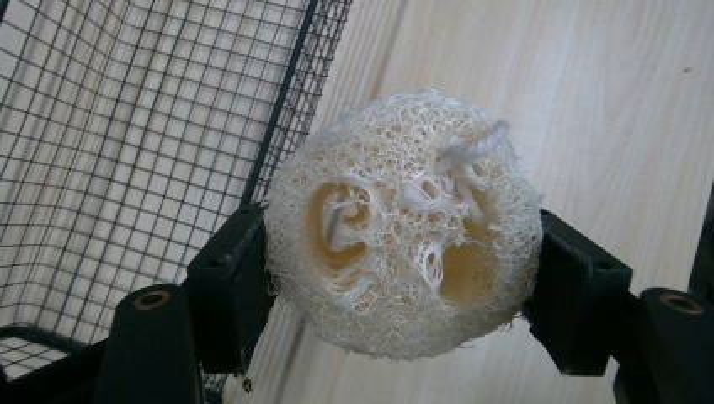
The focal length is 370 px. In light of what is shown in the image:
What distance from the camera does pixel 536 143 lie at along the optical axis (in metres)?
0.233

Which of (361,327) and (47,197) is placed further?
(47,197)

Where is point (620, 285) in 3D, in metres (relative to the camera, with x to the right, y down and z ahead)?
(0.049, 0.015, 0.067)

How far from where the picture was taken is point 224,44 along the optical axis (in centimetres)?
24.4

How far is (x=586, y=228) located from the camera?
228 mm

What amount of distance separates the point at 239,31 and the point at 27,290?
0.724 ft

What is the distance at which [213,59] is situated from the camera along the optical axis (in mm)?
244

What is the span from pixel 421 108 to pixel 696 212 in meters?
0.247

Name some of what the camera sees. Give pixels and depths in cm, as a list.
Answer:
- pale round loofah sponge [404, 231]: 7.8 cm

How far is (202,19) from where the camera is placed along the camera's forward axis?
24.6cm

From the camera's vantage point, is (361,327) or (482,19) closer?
(361,327)

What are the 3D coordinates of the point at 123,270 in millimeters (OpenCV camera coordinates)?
(-152, 44, 237)

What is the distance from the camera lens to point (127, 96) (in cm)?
24.5

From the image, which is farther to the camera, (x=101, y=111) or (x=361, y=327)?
(x=101, y=111)

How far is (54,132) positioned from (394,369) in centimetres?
27.3

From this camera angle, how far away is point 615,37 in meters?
0.235

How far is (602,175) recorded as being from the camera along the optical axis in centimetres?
23.0

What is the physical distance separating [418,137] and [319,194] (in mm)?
25
